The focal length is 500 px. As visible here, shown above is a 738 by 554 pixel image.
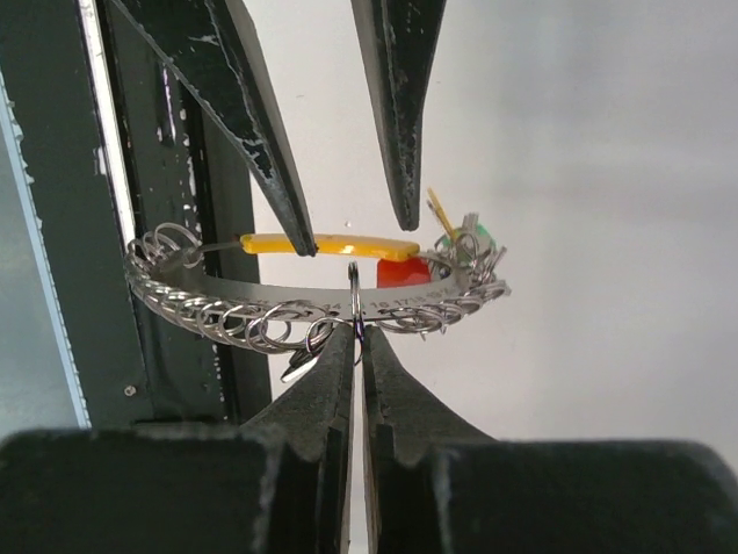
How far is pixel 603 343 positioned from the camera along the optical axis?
416 mm

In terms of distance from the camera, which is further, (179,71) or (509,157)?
(509,157)

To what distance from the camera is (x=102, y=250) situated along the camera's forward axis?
374 millimetres

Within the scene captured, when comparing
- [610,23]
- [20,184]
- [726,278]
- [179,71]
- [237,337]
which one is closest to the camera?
[179,71]

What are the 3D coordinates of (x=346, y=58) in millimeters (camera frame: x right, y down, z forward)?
(-15, -148, 337)

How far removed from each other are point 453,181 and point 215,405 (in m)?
0.270

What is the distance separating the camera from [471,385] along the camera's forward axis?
16.80 inches

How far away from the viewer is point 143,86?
33.8 cm

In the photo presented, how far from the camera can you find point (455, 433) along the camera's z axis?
74 mm

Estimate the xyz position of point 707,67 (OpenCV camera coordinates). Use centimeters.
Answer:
(23.5, -14.5, 34.5)

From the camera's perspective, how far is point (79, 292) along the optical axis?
0.384m

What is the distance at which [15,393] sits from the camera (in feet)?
1.365

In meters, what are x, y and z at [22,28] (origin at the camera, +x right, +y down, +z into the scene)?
(-0.227, -0.163, 0.321)

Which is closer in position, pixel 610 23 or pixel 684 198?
pixel 610 23

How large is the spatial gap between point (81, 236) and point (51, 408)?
0.163 m

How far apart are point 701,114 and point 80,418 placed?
544mm

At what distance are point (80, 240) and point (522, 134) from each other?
1.100 feet

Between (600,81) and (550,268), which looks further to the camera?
(550,268)

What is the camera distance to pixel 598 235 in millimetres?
384

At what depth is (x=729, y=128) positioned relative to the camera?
359 mm

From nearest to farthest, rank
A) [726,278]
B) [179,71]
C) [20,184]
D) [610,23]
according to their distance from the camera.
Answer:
[179,71] → [610,23] → [20,184] → [726,278]

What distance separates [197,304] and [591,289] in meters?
0.332

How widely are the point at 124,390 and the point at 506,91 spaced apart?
38.0cm
